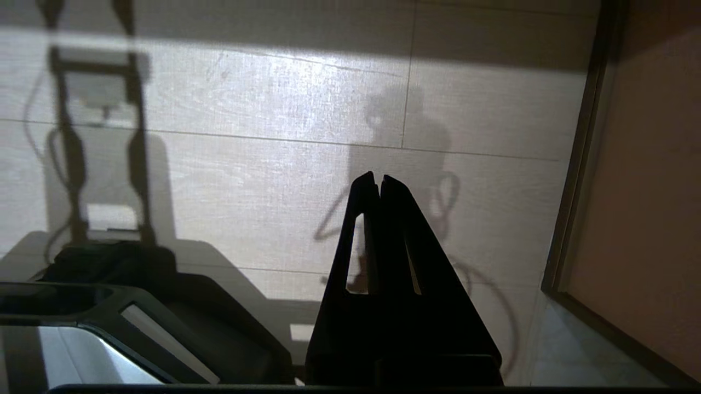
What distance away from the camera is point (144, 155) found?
50.4 centimetres

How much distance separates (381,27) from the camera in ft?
1.571

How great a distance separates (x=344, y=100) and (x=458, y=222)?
245mm

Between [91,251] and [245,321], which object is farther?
[245,321]

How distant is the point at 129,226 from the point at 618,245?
2.184 ft

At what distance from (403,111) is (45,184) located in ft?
1.724

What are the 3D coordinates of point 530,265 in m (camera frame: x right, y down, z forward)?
(0.276, 0.106, 0.546)

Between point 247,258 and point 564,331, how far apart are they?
521mm

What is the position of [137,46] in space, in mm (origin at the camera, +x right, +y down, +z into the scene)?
(-290, -203, 476)

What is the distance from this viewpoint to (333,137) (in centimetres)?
50.4

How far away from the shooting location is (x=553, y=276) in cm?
53.0

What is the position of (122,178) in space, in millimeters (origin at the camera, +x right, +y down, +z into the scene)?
(-332, -27, 509)

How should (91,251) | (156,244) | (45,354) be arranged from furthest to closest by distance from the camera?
(156,244) → (91,251) → (45,354)

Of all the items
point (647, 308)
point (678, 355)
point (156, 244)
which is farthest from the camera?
point (156, 244)

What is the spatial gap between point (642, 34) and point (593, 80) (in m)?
0.073

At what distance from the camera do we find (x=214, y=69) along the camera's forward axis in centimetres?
48.4

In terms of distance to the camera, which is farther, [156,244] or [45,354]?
[156,244]

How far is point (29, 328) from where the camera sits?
285mm

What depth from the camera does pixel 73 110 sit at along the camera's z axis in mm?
490

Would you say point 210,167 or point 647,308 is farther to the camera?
point 210,167

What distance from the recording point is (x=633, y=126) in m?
0.424

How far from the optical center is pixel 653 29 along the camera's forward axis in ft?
1.325

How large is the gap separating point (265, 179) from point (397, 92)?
0.226 meters
